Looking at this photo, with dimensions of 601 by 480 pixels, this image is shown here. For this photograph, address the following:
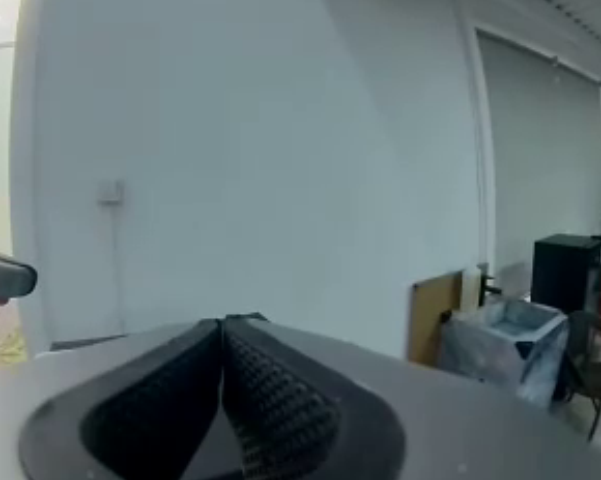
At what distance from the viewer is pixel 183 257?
112.6 cm

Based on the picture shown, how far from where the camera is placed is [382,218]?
1.51 meters

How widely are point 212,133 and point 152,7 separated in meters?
0.57

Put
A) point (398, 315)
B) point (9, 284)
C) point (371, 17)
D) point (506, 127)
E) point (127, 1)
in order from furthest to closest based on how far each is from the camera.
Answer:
point (506, 127)
point (398, 315)
point (371, 17)
point (127, 1)
point (9, 284)

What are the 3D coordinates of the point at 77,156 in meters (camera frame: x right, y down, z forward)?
(-0.778, -0.264, 0.878)

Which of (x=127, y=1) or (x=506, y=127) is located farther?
(x=506, y=127)

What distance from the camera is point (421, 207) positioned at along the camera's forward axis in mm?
1630

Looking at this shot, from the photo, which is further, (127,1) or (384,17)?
(384,17)

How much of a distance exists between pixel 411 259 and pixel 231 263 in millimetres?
945

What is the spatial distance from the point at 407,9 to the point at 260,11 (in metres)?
0.91

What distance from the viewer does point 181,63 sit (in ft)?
3.18

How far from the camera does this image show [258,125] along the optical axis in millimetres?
1153

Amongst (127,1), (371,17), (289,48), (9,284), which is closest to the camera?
(9,284)

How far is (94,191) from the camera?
0.93m

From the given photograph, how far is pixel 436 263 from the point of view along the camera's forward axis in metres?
1.75

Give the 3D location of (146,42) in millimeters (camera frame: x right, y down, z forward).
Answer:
(-558, -725, 891)

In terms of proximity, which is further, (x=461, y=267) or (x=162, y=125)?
(x=461, y=267)

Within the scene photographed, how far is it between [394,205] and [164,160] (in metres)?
1.09

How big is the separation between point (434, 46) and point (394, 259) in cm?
120.3

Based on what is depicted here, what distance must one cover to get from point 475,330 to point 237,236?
51.22 inches

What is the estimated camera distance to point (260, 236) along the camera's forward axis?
49.10 inches

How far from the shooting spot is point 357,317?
1557 millimetres

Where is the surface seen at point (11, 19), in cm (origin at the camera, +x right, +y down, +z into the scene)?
(-126.7, -92.8, 75.1)
